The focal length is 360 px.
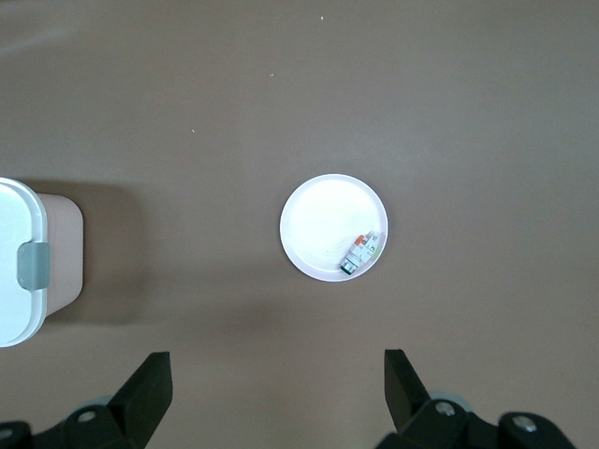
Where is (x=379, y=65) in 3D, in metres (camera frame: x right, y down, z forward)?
(0.133, -0.274, 0.617)

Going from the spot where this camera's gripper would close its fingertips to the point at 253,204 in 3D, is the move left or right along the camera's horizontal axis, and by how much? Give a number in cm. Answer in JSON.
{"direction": "left", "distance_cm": 7.4}

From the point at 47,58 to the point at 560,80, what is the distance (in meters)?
0.888

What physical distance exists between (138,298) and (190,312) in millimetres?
97

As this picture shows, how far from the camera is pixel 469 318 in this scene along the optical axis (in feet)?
2.105

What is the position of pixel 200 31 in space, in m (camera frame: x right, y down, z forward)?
(-0.174, -0.336, 0.620)

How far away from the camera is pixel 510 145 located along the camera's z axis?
0.622m

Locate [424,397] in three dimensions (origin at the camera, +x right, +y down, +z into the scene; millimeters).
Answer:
(39, 55, 115)

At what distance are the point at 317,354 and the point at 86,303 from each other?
430mm

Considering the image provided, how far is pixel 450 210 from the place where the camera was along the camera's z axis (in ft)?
2.069

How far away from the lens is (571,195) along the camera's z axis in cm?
62.5

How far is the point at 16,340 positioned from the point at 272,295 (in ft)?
1.243

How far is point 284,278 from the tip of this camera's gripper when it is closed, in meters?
0.481

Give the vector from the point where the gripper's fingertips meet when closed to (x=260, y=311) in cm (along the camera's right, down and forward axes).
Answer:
(-6.2, 9.4, 48.4)

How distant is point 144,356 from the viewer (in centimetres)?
65.7

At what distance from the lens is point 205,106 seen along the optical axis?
62.7 centimetres

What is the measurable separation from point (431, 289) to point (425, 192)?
0.566 feet

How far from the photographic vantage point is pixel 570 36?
608mm

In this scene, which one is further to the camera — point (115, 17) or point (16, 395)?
point (16, 395)

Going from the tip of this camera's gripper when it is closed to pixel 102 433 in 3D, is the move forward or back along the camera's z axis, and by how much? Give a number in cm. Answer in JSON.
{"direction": "back", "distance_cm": 6.8}

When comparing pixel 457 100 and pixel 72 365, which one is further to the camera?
pixel 72 365

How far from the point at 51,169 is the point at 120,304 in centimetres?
27.0

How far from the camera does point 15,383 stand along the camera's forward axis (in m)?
0.664

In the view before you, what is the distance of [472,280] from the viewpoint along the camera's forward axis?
0.637 metres
